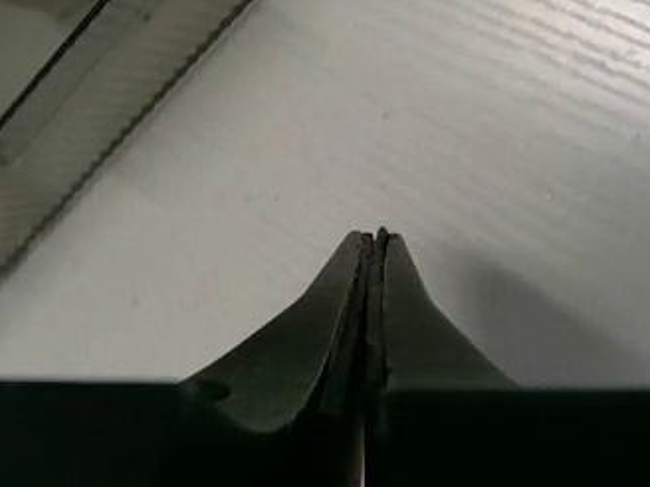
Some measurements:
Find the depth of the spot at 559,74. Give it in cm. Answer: 18.3cm
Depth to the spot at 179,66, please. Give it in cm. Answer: 22.2cm
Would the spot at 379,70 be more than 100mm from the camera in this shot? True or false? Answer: True
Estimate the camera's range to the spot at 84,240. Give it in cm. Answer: 25.1cm
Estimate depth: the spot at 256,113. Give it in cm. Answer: 22.0cm
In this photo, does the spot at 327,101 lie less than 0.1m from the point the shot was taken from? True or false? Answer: False
